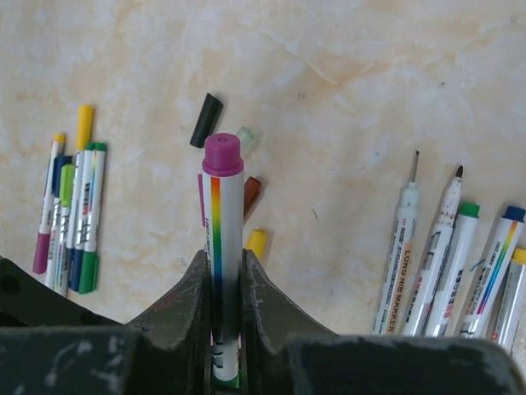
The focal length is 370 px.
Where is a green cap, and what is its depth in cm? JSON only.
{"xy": [67, 170], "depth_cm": 34.3}
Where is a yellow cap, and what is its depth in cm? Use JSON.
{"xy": [84, 110], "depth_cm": 33.7}
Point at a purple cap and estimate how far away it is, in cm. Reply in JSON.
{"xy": [222, 163], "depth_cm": 8.9}
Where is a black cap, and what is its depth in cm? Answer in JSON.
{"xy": [213, 105], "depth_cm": 27.7}
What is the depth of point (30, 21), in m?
0.381
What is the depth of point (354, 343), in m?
0.034
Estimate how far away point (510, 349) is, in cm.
20.2
